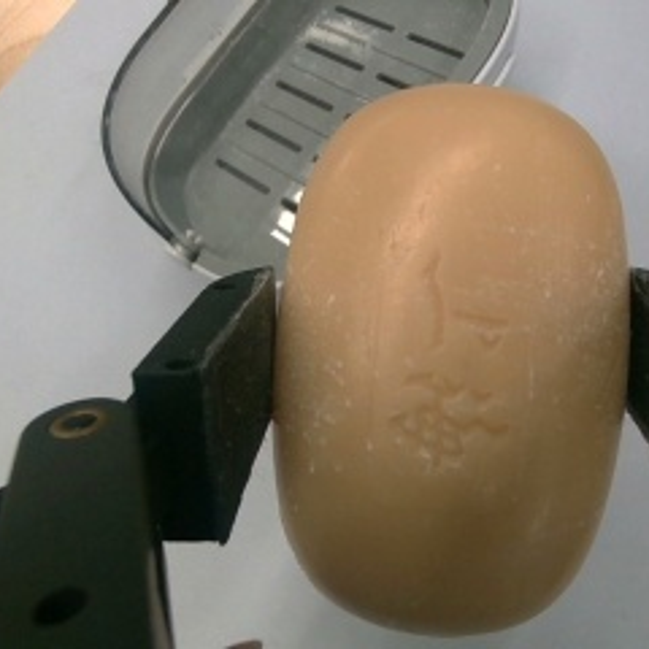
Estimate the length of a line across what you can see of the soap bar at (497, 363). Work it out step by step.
Real size: about 5.5 cm
Edges: (276, 345), (626, 374)
Size in the image = sqrt((626 - 276)^2 + (374 - 345)^2) = 351 px
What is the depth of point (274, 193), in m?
0.178
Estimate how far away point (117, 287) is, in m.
0.217
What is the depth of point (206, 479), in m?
0.074
